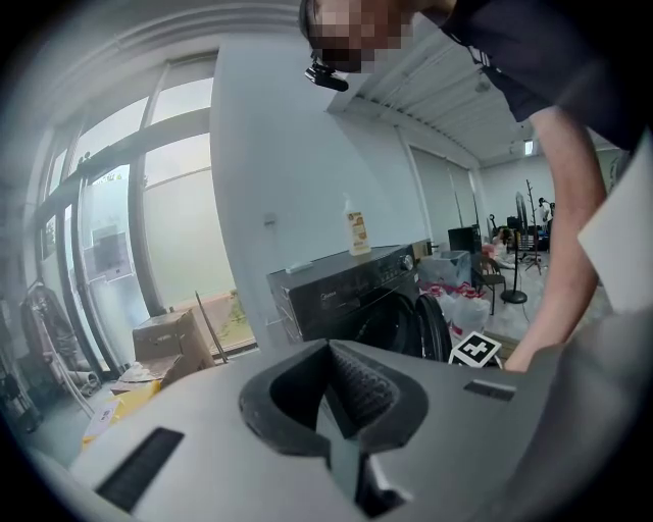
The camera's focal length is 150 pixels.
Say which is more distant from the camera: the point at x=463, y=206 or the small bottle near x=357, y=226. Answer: The point at x=463, y=206
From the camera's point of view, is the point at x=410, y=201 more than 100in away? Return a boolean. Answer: False
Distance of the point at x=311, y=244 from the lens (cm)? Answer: 130.6cm
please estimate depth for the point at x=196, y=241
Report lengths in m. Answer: 1.184m
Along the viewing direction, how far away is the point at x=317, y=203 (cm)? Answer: 131.9cm
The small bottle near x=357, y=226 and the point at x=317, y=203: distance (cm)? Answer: 73.0cm
